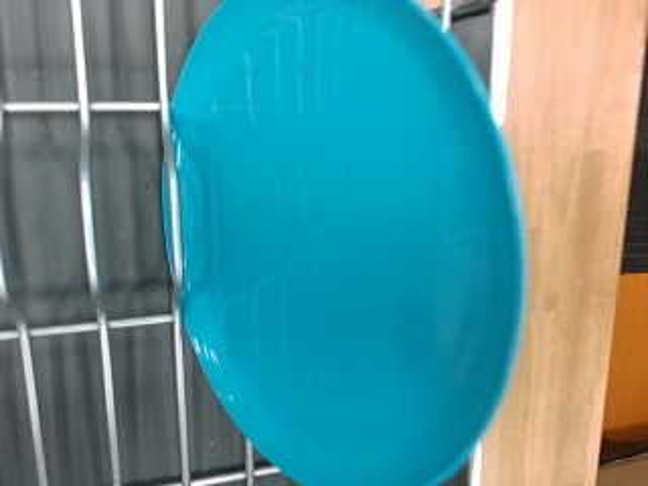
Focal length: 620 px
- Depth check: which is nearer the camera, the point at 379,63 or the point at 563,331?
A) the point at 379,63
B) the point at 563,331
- A
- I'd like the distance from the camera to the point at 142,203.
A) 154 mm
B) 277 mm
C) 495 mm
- B
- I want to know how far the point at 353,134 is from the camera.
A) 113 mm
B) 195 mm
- B
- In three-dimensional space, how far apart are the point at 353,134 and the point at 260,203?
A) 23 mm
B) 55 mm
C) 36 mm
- B
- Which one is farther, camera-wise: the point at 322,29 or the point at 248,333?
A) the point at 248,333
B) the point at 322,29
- A
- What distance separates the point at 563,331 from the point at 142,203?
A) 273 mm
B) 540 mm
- A
